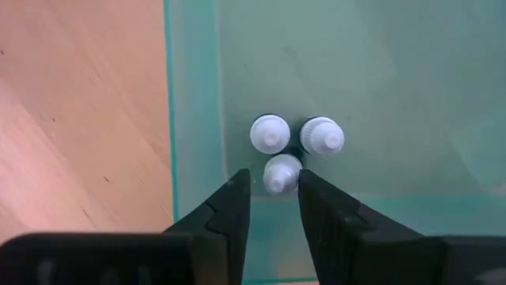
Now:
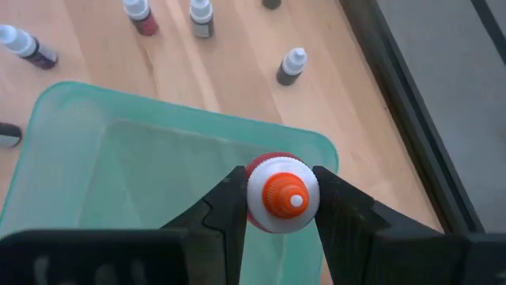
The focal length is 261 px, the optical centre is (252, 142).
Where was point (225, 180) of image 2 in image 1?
on the gripper
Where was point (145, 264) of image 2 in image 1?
on the gripper
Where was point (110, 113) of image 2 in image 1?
out of view
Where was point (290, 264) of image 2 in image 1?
out of view
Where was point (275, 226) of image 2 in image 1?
moved
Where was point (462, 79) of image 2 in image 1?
out of view
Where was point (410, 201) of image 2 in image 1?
out of view
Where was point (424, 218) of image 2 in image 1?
out of view
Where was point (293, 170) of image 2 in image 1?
moved
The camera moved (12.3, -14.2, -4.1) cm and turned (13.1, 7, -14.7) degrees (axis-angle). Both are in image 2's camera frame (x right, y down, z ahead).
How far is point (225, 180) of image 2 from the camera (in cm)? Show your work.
Match in image 1: it moves with the camera, so can't triangulate
Depth ≈ 9.3 cm
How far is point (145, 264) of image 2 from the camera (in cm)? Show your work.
Match in image 1: it moves with the camera, so can't triangulate
Depth ≈ 3.7 cm
